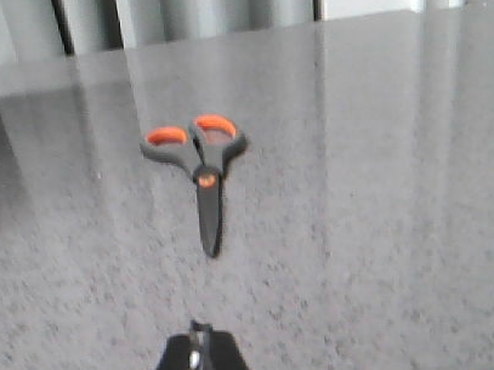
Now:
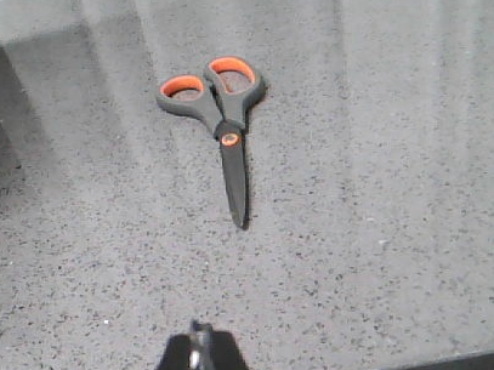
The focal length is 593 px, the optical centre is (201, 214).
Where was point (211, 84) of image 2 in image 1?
[194, 136]
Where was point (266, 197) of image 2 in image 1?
[238, 232]
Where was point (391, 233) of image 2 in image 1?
[357, 268]
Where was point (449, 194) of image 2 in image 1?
[415, 238]
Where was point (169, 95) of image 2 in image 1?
[153, 143]
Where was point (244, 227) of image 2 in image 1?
[214, 256]
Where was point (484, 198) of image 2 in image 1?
[449, 243]
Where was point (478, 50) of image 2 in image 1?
[447, 125]
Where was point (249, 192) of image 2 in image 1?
[222, 227]
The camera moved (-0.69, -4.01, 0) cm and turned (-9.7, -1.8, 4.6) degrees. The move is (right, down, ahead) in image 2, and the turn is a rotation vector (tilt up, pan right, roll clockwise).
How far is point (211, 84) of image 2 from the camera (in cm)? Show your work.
Same point in image 1: (194, 136)
Lens distortion: small
Without the rotation = (194, 136) rotated by (9.7, 1.8, -4.6) degrees = (202, 31)
Disparity in y = 31 - 84 = -53 px
Pixels from centre = 31 - 214 = -183 px
Depth = (focal length * move down - pixels from centre * move ahead) / disparity = (593 * (-4.01) - (-183) * 0) / (-53) = (-2377.93 - 0) / (-53) = -2377.93 / (-53) = 44.9 cm
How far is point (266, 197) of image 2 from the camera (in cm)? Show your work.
Same point in image 1: (238, 232)
Lens distortion: small
Without the rotation = (238, 232) rotated by (9.7, 1.8, -4.6) degrees = (254, 127)
Disparity in y = 127 - 197 = -70 px
Pixels from centre = 127 - 214 = -87 px
Depth = (focal length * move down - pixels from centre * move ahead) / disparity = (593 * (-4.01) - (-87) * 0) / (-70) = (-2377.93 - 0) / (-70) = -2377.93 / (-70) = 34.0 cm
